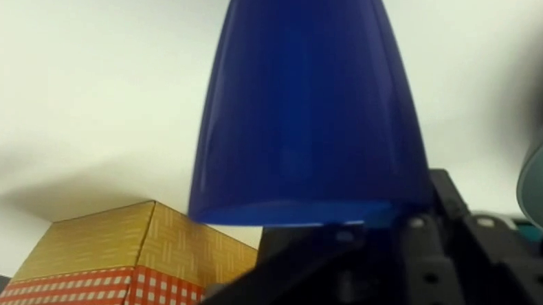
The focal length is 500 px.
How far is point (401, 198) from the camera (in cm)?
13.1
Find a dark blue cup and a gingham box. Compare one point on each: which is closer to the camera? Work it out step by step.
Dark blue cup: at (312, 159), depth ≈ 12.9 cm
Gingham box: at (119, 268), depth ≈ 37.2 cm
Compare the depths: 12.9 < 37.2
Closer to the camera: dark blue cup
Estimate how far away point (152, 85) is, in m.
0.27
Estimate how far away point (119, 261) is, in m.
0.38
